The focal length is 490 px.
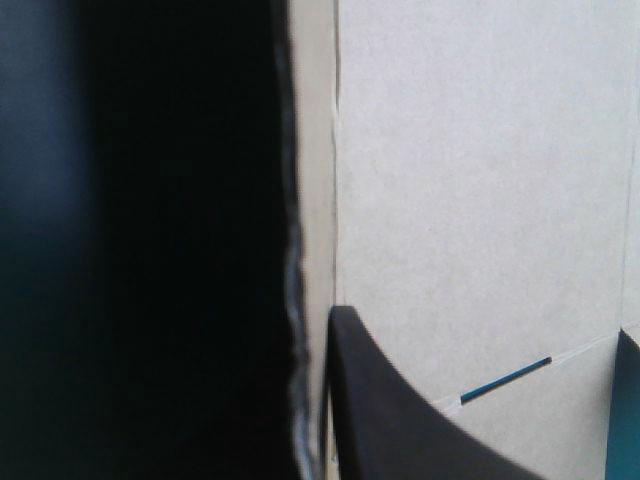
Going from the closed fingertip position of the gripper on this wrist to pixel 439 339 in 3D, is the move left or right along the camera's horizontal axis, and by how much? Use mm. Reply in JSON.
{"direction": "right", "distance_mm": 43}

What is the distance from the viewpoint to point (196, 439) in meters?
0.068

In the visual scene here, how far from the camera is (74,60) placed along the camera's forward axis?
0.107 meters

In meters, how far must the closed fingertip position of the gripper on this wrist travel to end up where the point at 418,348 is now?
0.068

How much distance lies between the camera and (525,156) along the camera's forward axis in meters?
0.190

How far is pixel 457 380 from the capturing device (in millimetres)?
190

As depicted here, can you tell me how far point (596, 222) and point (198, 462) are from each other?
21.6cm

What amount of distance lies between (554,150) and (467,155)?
4.9 centimetres

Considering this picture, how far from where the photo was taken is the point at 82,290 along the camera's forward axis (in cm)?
11.5

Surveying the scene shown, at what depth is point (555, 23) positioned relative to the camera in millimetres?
187

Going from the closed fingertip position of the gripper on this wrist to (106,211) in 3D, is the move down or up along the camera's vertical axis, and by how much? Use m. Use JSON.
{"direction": "up", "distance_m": 0.032}

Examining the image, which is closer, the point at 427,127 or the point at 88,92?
the point at 88,92

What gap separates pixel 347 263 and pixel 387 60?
0.063m

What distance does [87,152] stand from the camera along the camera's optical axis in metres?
0.111

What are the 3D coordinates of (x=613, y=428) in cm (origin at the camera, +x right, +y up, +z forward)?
(15.3, -11.0, 25.6)

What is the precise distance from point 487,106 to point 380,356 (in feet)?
0.382

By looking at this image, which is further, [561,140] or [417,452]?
[561,140]

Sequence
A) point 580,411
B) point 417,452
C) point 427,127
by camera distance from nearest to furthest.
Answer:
1. point 417,452
2. point 427,127
3. point 580,411

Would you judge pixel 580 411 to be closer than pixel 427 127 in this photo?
No

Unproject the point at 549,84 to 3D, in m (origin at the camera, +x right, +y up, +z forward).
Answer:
(0.089, 0.050, 0.191)

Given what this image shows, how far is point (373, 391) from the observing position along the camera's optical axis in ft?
0.263

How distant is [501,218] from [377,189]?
0.062 meters

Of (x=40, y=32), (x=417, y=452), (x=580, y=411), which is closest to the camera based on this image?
(x=417, y=452)

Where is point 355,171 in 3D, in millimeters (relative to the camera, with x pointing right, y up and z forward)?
(12, 13, 150)

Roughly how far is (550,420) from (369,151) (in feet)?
0.538

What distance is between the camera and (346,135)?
5.77 inches

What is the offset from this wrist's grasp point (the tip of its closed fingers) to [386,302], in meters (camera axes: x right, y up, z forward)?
(0.022, 0.002, 0.045)
